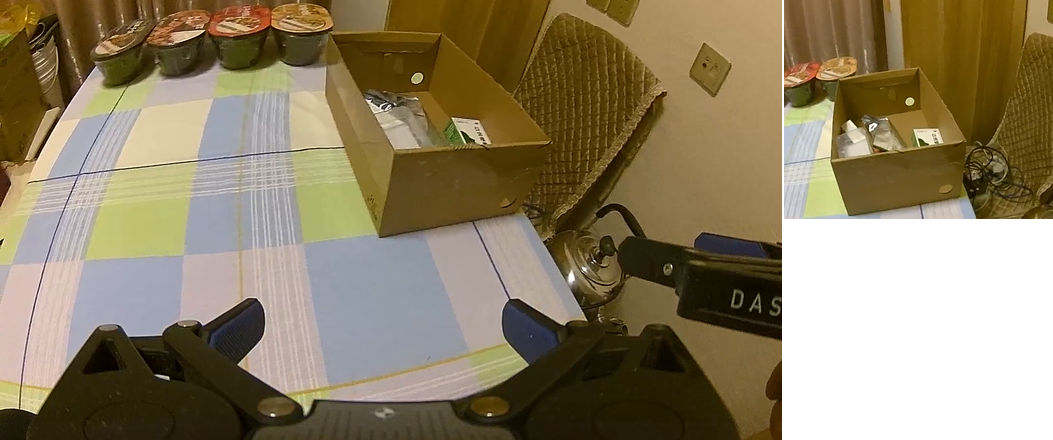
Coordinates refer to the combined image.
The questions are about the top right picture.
Question: The brown cardboard box near <899, 175> or the green-and-white carton near <928, 137>: which one is farther away from the camera?
Answer: the green-and-white carton

Question: What's the distance from my viewpoint to the white packet near <853, 142>? Use millimetres. Roughly is fine.
Answer: approx. 474 millimeters

Question: Which sits closer to the camera, the silver foil pouch near <881, 129> or the quilted chair near <1052, 119>, in this frame?
Answer: the silver foil pouch

Question: Identify the one closer to the camera: pixel <865, 9> or pixel <940, 84>.
Answer: pixel <940, 84>

Question: What's the distance to pixel <822, 16> from the camera position? Use millimetres. Roughly is fine.
Answer: approx. 1606 millimeters

Question: Check whether the distance from the camera to pixel <1051, 8> exceeds 300 millimeters.
Answer: yes

Question: How far away does pixel <937, 122> sit from the point where this was shot? Use millimetres. Roughly is fine.
Answer: approx. 578 millimeters

